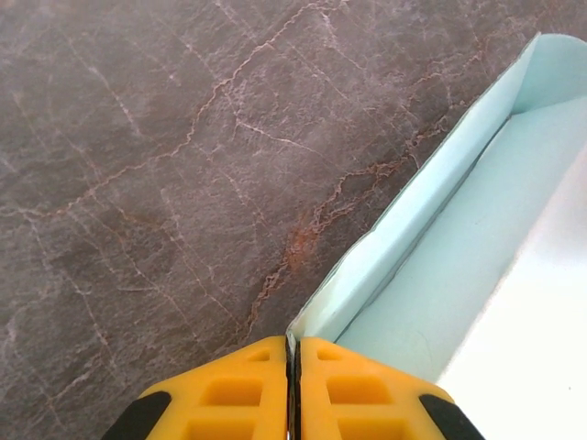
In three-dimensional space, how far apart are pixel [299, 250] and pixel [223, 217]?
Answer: about 1.1 inches
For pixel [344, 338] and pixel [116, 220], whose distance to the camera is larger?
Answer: pixel [344, 338]
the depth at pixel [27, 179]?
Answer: about 3.5 inches
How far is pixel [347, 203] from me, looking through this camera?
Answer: about 5.1 inches
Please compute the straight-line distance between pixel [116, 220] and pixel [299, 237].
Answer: about 2.2 inches
